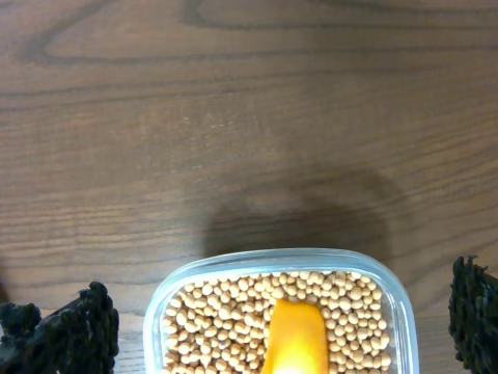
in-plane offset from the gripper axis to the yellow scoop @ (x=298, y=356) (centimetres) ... right by 1.5, then down by 9.2
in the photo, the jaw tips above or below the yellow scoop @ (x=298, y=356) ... above
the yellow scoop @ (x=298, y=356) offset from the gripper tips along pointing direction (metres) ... 0.057
